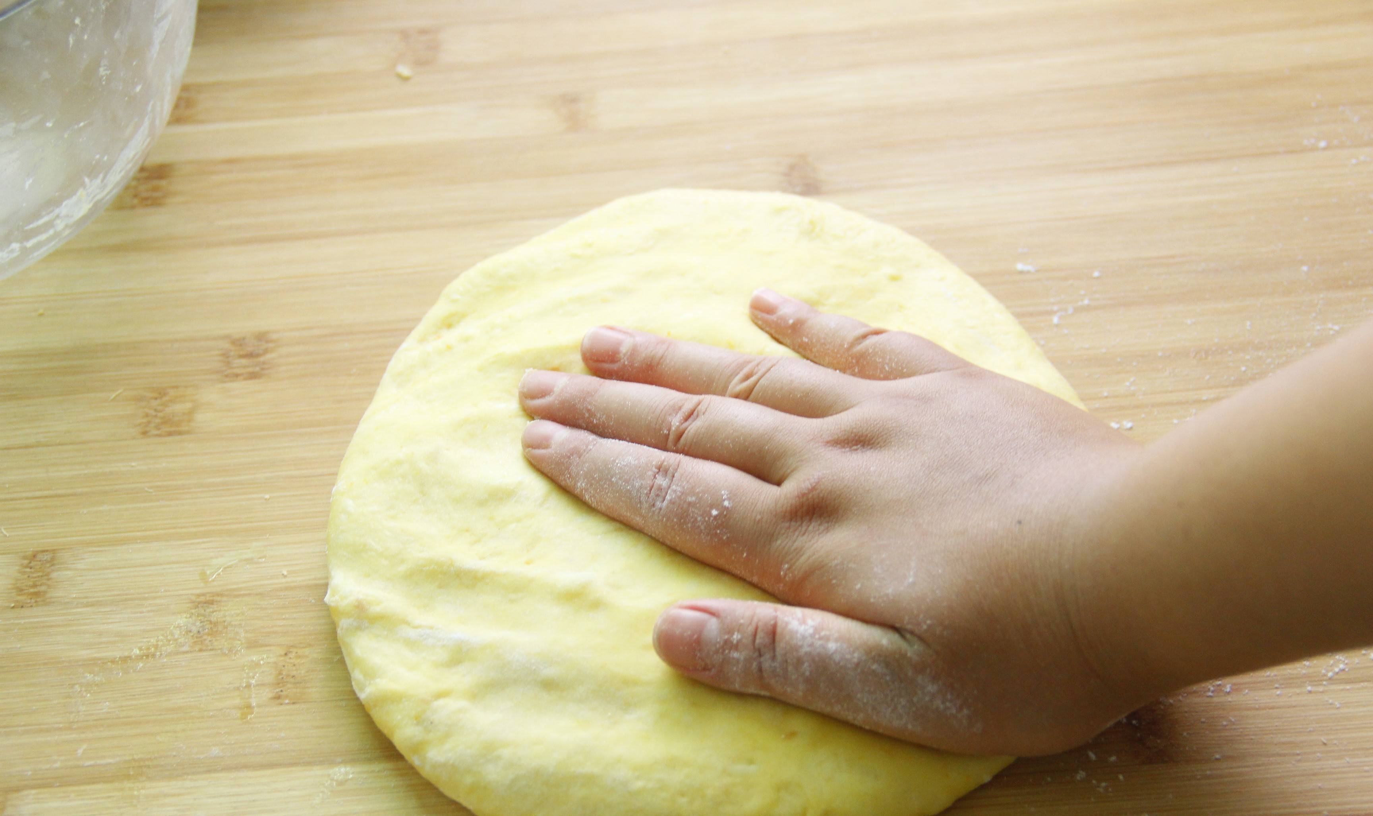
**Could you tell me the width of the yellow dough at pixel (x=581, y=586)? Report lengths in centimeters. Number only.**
19.9

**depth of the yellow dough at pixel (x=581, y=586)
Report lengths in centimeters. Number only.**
31.6

